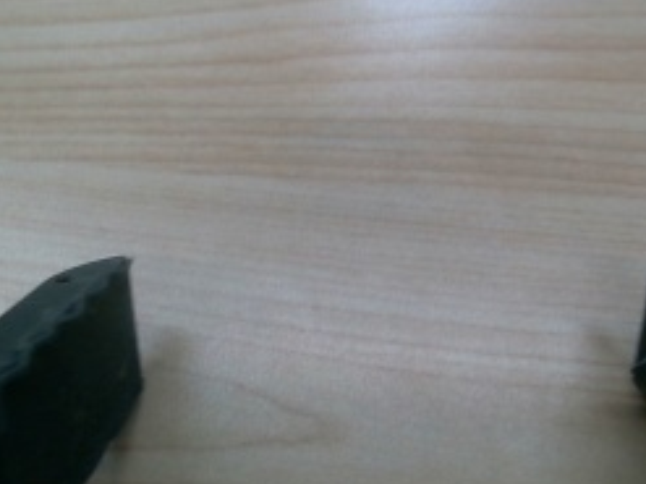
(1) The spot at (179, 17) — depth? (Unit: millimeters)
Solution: 154 millimeters
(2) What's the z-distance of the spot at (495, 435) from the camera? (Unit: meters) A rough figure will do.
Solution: 0.10 meters
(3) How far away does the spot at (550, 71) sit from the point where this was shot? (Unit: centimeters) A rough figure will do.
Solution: 14 centimeters
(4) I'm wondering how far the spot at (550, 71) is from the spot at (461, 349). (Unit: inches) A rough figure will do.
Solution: 3 inches
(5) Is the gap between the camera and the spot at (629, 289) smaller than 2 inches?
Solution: nope
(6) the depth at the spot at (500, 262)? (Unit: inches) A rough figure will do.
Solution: 5 inches
